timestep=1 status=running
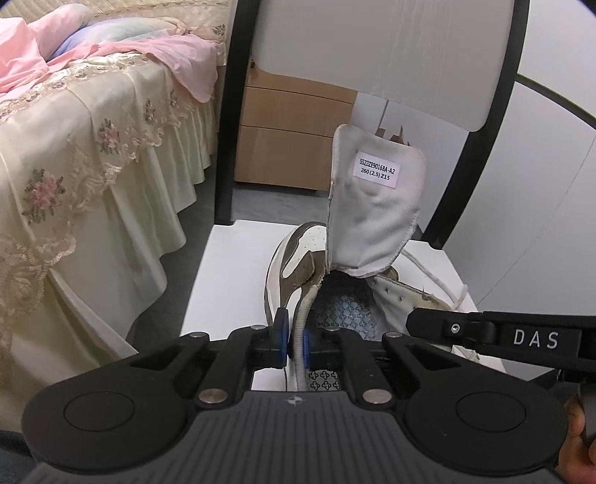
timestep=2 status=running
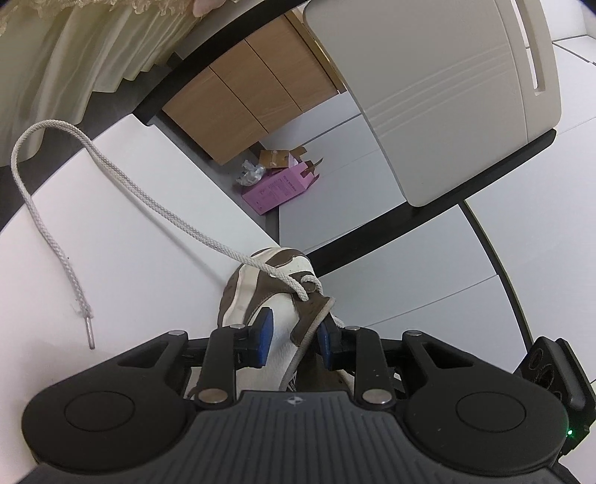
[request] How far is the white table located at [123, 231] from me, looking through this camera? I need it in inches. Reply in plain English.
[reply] Estimated at 6.8 in.
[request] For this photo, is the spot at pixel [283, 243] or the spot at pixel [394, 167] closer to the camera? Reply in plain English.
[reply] The spot at pixel [394, 167] is nearer the lens.
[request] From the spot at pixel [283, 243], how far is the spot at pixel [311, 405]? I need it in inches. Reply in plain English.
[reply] The distance is about 41.1 in.
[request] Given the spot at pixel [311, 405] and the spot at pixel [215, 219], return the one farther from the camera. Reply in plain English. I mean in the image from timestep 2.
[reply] the spot at pixel [215, 219]
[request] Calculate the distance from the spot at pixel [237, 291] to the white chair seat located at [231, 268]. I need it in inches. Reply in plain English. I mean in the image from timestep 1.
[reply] Around 1.2 in, point to point.
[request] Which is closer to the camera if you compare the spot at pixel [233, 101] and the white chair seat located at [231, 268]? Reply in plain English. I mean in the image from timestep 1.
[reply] The spot at pixel [233, 101] is the nearer one.
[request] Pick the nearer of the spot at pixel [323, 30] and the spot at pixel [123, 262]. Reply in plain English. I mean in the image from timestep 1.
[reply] The spot at pixel [323, 30] is closer.
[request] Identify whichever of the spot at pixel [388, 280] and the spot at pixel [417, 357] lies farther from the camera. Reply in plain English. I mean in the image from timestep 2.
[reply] That's the spot at pixel [388, 280].
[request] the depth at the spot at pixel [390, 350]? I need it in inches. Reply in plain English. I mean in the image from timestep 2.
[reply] Looks like 3.6 in.
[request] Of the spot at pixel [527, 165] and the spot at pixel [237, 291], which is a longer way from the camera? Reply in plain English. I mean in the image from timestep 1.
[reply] The farther one is the spot at pixel [527, 165].
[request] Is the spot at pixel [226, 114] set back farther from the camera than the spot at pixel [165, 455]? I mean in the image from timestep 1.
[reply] yes
